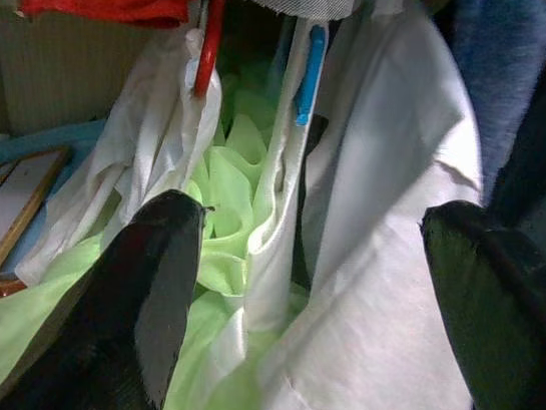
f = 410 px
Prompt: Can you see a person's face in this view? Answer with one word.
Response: No

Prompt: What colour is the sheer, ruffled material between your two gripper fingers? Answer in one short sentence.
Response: The sheer, ruffled material is light green.

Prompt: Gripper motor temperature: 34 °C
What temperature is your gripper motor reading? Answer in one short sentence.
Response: My gripper motor is reading 34 °C.

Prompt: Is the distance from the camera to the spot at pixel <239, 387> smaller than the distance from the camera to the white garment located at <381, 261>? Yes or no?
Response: no

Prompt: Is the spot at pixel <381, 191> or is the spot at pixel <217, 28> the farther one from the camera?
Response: the spot at pixel <381, 191>

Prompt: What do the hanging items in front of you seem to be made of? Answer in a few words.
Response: Soft fabric or cloth.

